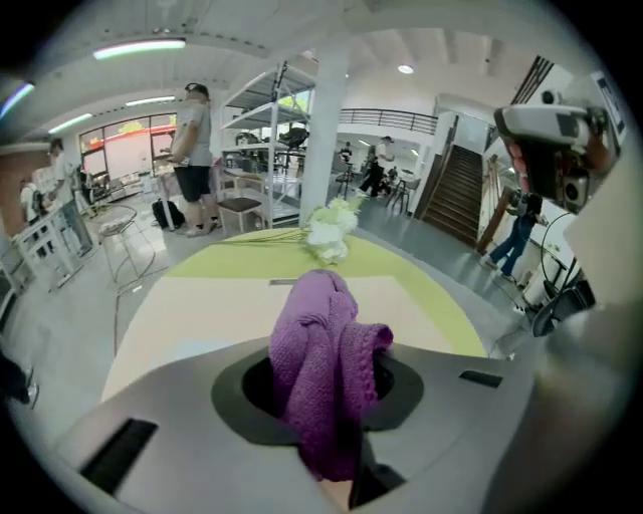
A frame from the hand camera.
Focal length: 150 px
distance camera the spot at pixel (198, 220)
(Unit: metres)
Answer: I'd say 1.518 m.
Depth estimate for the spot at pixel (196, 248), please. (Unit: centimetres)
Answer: Looks like 135.3 cm.
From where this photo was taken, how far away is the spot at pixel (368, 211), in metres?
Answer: Approximately 2.408 m.
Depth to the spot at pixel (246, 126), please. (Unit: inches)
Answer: It's about 78.8 in away.
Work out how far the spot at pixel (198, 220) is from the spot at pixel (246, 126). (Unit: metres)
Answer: My estimate is 1.894 m.
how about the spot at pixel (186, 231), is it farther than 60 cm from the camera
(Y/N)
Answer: Y.
